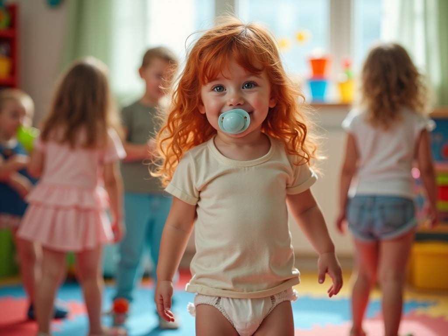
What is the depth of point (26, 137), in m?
2.670
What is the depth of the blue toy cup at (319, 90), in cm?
336.3
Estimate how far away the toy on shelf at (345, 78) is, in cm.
333.0
